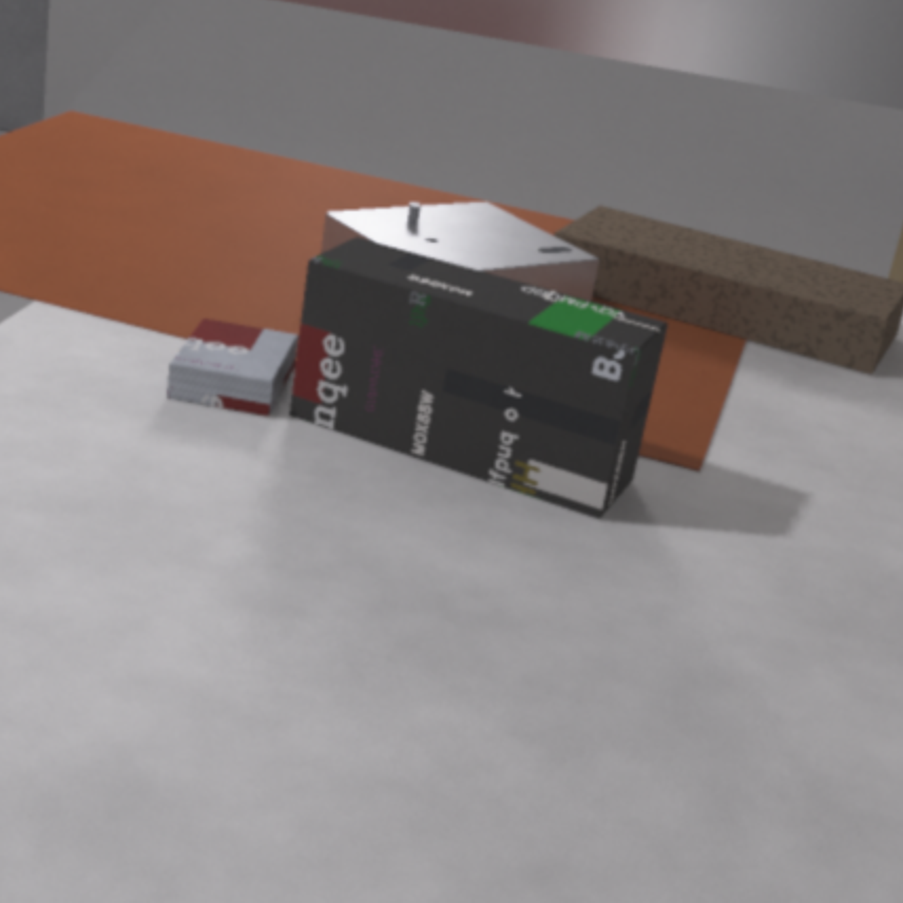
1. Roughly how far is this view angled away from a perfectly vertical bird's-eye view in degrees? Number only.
65
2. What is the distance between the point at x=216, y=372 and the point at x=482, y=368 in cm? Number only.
11.7
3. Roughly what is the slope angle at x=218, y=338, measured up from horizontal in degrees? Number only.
0
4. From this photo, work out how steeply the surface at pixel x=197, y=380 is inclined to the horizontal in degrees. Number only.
89
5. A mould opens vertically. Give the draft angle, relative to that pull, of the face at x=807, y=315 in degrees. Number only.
0
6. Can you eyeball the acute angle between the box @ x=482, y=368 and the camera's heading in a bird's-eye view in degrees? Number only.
70
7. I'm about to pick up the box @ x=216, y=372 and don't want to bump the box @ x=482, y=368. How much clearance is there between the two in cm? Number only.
0.8
